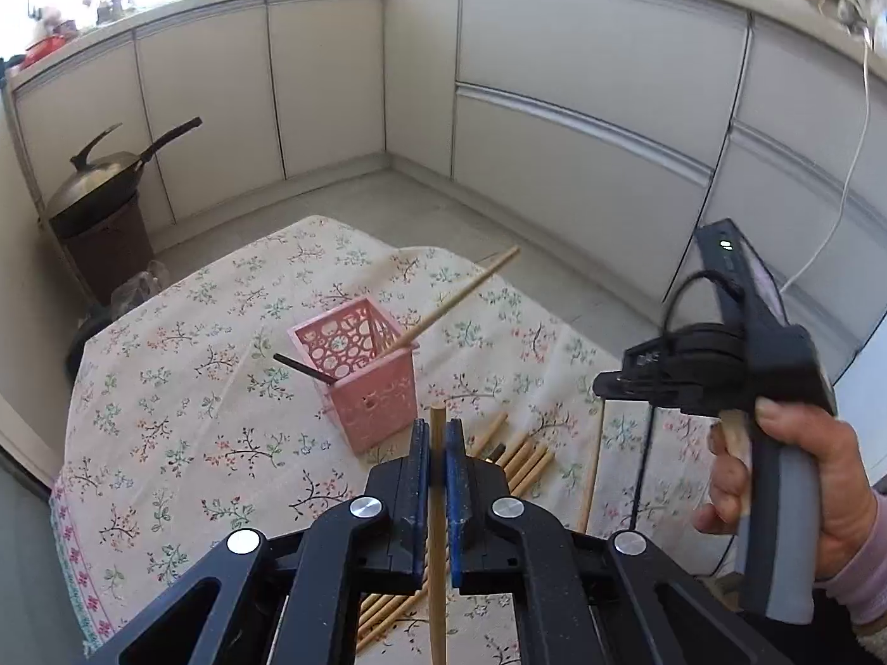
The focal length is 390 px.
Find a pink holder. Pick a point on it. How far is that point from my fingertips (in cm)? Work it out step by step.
Where the fingertips would meet: pixel (439, 438), depth ≈ 13.1 cm
Pink holder: pixel (370, 401), depth ≈ 29.0 cm
Forward = object depth - fingertip depth = 29.0 - 13.1 = 15.9 cm
Right of the fingertips ≈ -5.2 cm
Down from the fingertips ≈ 1.4 cm
Total distance = sqrt(forward^2 + right^2 + down^2) = sqrt(15.9^2 + (-5.2)^2 + 1.4^2) = 16.8 cm
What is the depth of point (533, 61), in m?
0.719
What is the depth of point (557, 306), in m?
0.888
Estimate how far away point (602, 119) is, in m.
0.674
